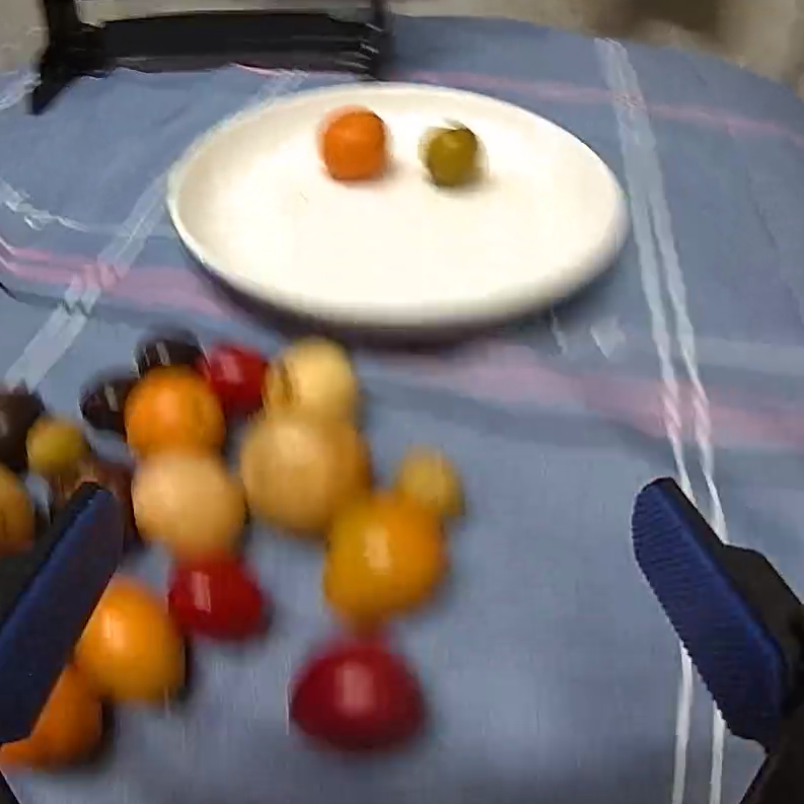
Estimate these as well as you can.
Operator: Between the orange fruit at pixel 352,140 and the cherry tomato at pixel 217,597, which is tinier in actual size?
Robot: the cherry tomato
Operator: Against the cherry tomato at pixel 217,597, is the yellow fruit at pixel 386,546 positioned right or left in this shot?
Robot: right
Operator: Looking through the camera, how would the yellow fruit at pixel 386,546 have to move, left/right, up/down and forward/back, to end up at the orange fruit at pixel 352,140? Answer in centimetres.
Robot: left 1.9 centimetres, then up 17.4 centimetres, then forward 18.8 centimetres
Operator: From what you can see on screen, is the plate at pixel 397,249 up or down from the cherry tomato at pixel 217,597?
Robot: up
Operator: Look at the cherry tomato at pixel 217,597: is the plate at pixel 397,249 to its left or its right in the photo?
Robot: right
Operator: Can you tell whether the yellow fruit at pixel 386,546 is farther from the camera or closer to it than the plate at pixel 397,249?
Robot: closer
